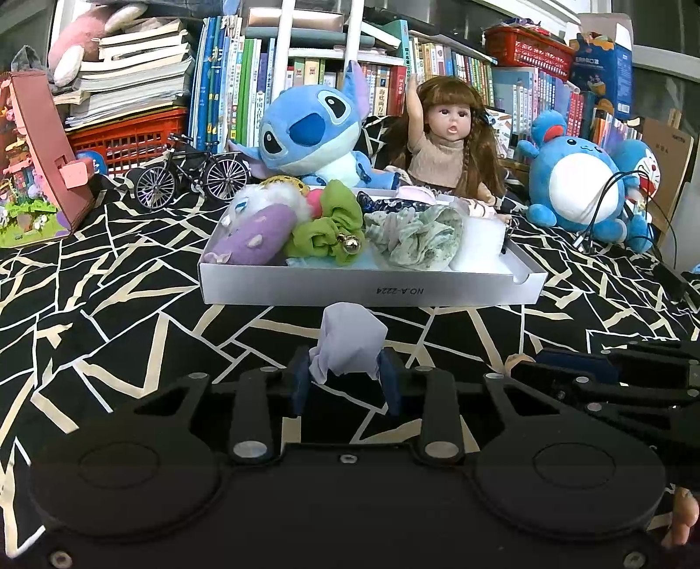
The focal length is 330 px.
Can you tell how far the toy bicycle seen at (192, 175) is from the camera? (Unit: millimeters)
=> ~429 millimeters
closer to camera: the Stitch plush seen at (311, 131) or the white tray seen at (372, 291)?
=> The white tray
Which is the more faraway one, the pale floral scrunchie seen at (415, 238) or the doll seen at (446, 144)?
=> The doll
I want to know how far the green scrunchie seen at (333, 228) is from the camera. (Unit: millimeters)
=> ~246 millimeters
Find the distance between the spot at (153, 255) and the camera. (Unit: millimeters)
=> ~282 millimeters
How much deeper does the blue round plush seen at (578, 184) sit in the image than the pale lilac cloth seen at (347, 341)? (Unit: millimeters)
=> ~286 millimeters
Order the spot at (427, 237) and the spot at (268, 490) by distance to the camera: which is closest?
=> The spot at (268, 490)
